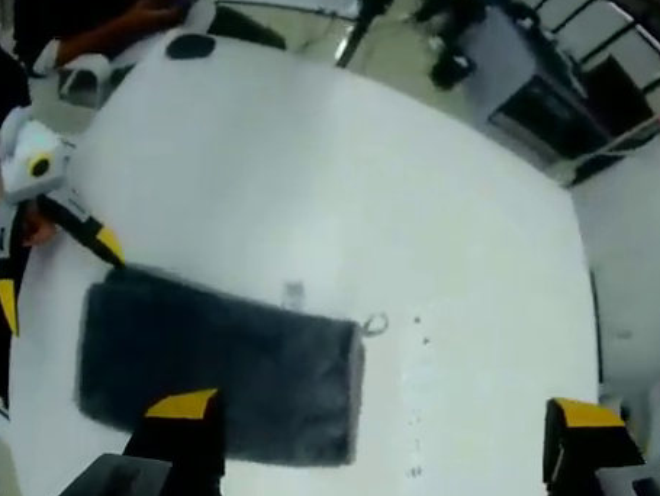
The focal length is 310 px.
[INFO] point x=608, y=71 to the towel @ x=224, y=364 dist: 145.7 inches
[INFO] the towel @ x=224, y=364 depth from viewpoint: 11.9 inches
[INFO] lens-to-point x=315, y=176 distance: 17.7 inches
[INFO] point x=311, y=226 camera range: 16.5 inches
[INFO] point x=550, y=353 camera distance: 19.1 inches
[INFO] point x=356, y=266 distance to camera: 16.5 inches
